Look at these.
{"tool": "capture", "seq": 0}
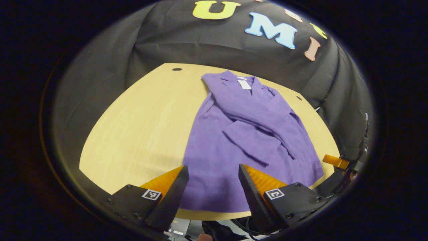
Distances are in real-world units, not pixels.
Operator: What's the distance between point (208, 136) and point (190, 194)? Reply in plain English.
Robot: The estimated distance from point (190, 194) to point (208, 136) is 0.152 meters.
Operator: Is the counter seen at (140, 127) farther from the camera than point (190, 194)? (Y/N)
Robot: Y
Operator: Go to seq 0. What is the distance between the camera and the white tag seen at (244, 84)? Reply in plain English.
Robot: The photo places the white tag seen at (244, 84) at a depth of 0.517 meters.
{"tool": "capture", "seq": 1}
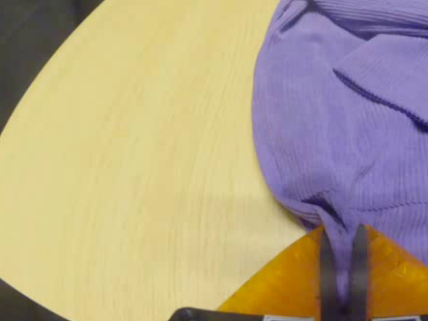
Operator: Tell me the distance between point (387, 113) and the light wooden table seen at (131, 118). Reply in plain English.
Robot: Measured point to point, point (387, 113) and the light wooden table seen at (131, 118) are 0.212 meters apart.
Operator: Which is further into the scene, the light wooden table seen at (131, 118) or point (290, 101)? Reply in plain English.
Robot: Between the light wooden table seen at (131, 118) and point (290, 101), the one lying at greater depth is the light wooden table seen at (131, 118).
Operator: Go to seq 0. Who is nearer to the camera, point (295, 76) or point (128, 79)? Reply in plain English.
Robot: In the depth comparison of point (295, 76) and point (128, 79), the closer one is point (295, 76).
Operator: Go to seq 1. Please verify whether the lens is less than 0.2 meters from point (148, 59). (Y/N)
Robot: N
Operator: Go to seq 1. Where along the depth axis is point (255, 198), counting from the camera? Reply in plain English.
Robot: The range from the camera to point (255, 198) is 0.190 meters.
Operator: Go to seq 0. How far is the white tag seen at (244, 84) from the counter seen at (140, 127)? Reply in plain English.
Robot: The Euclidean distance from the white tag seen at (244, 84) to the counter seen at (140, 127) measures 0.516 meters.
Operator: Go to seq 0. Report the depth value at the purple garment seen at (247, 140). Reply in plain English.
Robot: Along the camera's viewing axis, the purple garment seen at (247, 140) is 0.250 meters out.
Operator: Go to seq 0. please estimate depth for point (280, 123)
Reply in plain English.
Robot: The distance between the lens and point (280, 123) is 0.301 meters.
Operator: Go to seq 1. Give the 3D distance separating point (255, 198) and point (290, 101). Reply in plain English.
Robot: distance from point (255, 198) to point (290, 101) is roughly 0.081 meters
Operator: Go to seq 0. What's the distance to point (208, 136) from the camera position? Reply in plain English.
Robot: Looking through the camera, point (208, 136) is about 0.249 meters away.
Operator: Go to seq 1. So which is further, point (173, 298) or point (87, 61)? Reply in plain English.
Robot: Of point (173, 298) and point (87, 61), the one sitting further away is point (87, 61).
